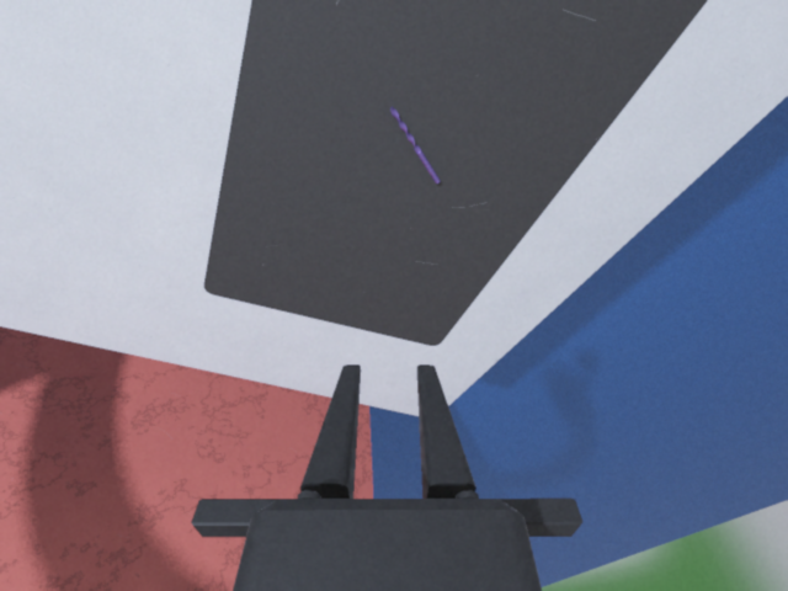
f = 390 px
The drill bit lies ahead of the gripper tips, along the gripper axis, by 182 millimeters.
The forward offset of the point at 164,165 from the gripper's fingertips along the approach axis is 172 millimeters.
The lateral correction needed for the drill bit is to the right.
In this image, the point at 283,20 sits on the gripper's left.
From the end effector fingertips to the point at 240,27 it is 207 millimeters.
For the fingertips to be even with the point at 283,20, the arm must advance 174 millimeters.
